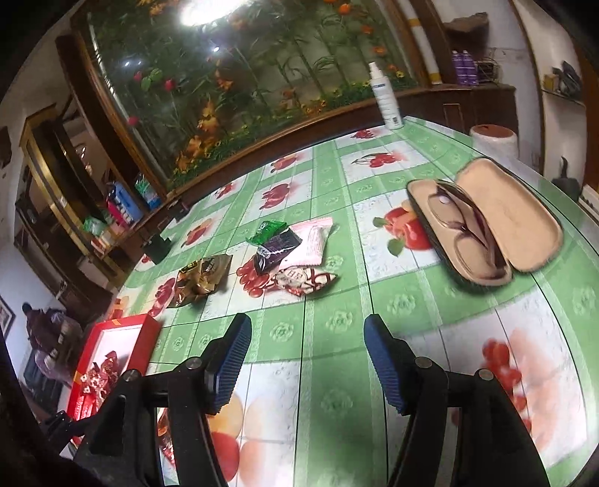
<question>As seen in the photo, which lies farther from the camera: the spot at pixel column 337, row 214 or the spot at pixel column 392, row 329?
[A] the spot at pixel column 337, row 214 [B] the spot at pixel column 392, row 329</question>
<answer>A</answer>
<question>As seen in the photo, which lies farther from the camera: the spot at pixel column 435, row 332 or the spot at pixel column 410, row 277?
[A] the spot at pixel column 435, row 332 [B] the spot at pixel column 410, row 277</question>
<answer>B</answer>
<question>As seen in the photo, which lies farther from the camera: the spot at pixel column 446, row 177 or the spot at pixel column 204, row 236?
[A] the spot at pixel column 446, row 177 [B] the spot at pixel column 204, row 236</question>
<answer>B</answer>
<question>Depth to the spot at pixel column 307, row 235, please.
[A] 0.139 meters [B] 0.253 meters</question>
<answer>B</answer>
<question>how far away is the spot at pixel column 435, row 332 from the spot at pixel column 410, row 277
[A] 0.114 meters [B] 0.026 meters [C] 0.054 meters</question>
<answer>C</answer>
<question>distance the spot at pixel column 204, row 236 and the spot at pixel column 337, row 214
[A] 0.597 meters [B] 0.283 meters</question>
<answer>B</answer>
<question>How far apart, point to point, are the spot at pixel column 446, row 177 and the spot at pixel column 307, row 235?
[A] 0.202 meters [B] 0.615 meters [C] 0.352 meters</question>
<answer>A</answer>
